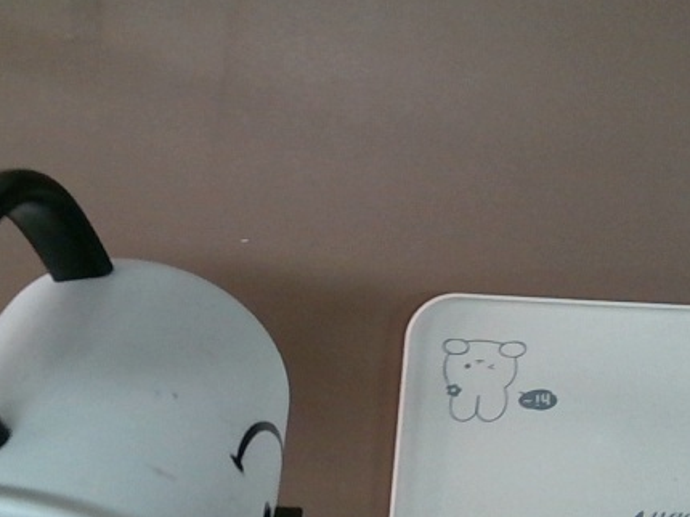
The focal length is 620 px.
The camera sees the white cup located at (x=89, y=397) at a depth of 11.0 cm.
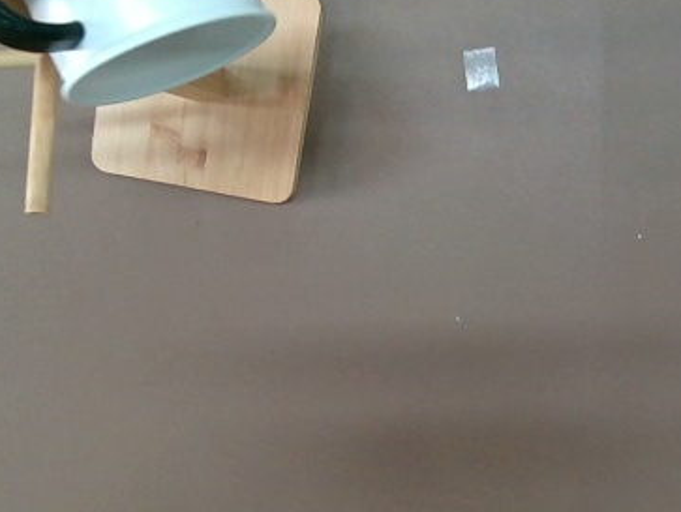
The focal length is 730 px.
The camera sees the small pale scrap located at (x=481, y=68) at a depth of 54.1 cm.
